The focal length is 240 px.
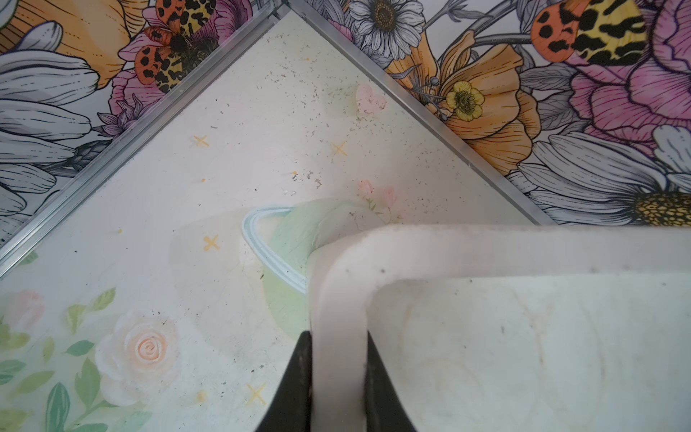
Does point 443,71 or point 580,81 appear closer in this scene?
point 580,81

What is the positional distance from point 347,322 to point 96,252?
0.382 meters

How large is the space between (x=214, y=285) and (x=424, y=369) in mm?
281

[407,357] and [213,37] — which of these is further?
[213,37]

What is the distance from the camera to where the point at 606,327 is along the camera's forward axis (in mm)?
124

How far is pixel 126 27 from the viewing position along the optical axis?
0.906 ft

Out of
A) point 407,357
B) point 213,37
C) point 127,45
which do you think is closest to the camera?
point 407,357

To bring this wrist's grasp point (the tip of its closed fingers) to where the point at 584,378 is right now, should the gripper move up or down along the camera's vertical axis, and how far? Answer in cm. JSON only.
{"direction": "down", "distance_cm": 3.0}

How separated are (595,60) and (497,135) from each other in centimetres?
12.9

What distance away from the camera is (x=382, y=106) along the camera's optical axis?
389mm

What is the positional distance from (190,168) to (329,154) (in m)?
0.195

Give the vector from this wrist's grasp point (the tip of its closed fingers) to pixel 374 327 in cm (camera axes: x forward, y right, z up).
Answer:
(2.1, 1.6, -0.2)

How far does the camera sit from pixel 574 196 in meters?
0.349

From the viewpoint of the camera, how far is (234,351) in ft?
0.991

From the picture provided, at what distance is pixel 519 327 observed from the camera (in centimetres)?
12.2

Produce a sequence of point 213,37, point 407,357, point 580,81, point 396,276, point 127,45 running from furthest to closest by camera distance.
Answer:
point 213,37 → point 127,45 → point 580,81 → point 407,357 → point 396,276

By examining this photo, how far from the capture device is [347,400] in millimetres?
75

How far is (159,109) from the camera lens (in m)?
0.348

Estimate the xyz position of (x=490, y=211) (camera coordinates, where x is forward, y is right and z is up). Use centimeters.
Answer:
(38.0, 23.7, -0.2)

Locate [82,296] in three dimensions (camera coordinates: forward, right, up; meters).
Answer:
(0.293, -0.312, -0.099)

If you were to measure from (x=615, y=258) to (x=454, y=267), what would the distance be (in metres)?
0.061

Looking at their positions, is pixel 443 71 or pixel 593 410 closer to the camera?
pixel 593 410

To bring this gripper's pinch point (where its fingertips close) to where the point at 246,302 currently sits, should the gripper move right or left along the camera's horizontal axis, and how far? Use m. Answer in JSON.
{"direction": "left", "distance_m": 0.120}

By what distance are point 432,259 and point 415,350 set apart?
0.200 ft

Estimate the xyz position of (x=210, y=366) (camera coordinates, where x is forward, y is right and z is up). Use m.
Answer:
(0.296, -0.158, -0.180)

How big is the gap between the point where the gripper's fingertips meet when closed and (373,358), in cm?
1.7

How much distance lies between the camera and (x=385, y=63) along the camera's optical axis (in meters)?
0.393
